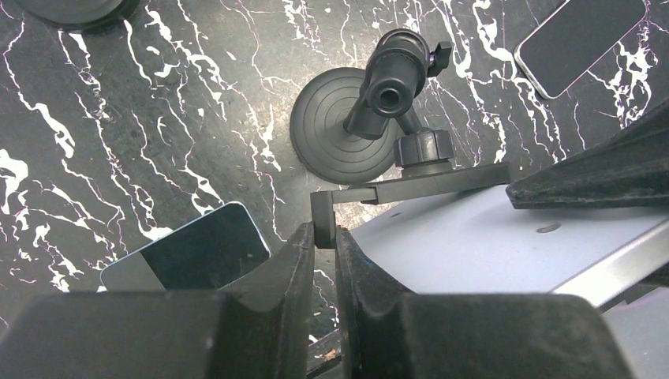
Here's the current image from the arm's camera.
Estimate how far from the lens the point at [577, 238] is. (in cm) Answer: 7.7
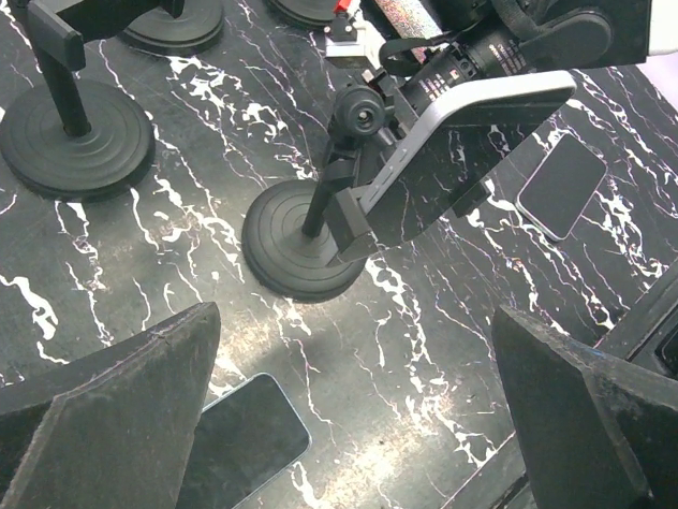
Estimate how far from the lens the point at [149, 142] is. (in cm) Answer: 40.4
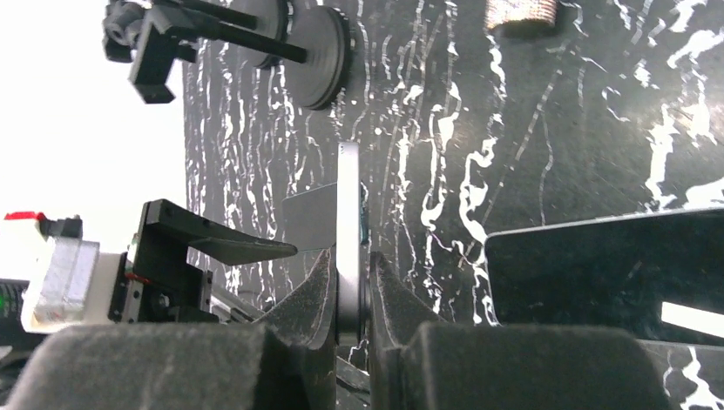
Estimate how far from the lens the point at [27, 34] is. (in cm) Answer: 67.4
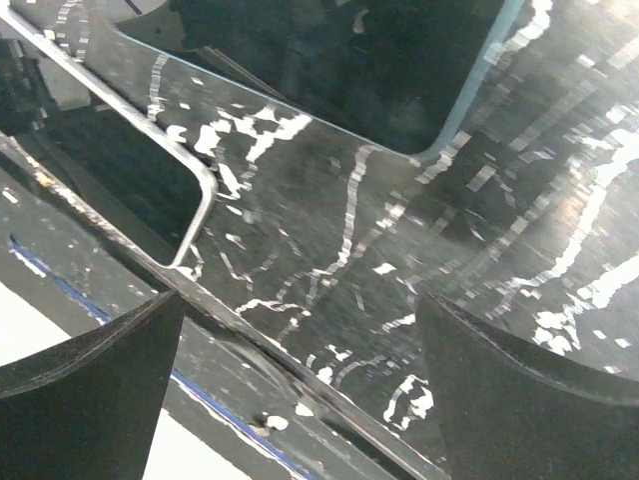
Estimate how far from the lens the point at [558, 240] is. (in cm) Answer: 16.0
